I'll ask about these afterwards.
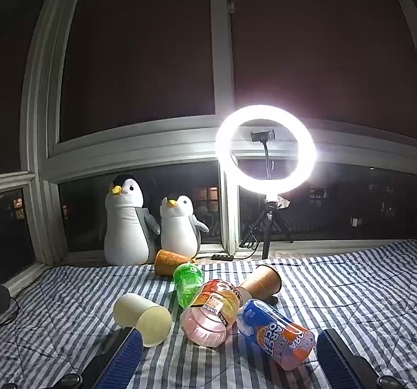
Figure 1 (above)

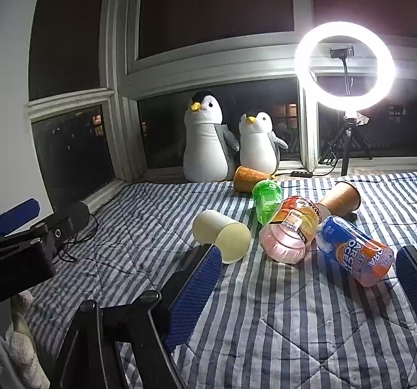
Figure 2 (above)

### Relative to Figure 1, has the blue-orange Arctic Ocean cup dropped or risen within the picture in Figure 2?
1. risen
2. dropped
1. risen

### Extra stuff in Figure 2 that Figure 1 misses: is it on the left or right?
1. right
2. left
2. left

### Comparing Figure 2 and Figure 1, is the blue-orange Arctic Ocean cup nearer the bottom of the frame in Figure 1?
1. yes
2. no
1. yes

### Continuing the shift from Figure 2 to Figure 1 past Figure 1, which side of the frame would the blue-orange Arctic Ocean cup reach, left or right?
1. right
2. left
2. left

